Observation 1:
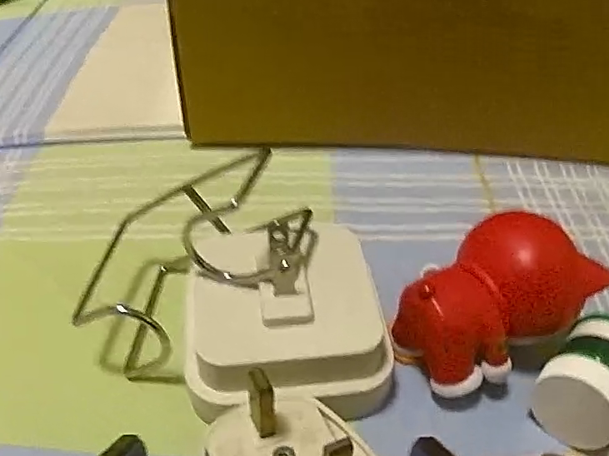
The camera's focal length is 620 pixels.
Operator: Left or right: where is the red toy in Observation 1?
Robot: right
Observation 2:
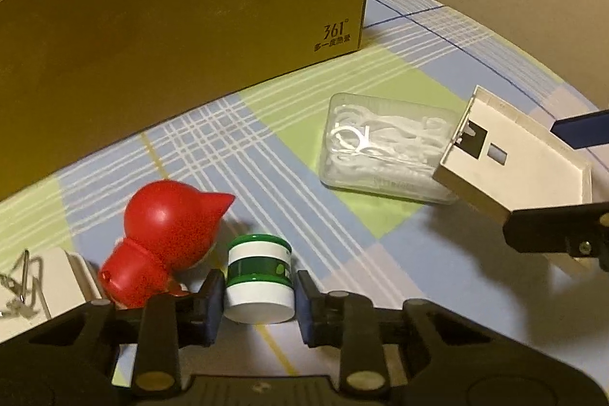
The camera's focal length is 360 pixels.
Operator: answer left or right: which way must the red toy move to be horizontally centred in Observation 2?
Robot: right
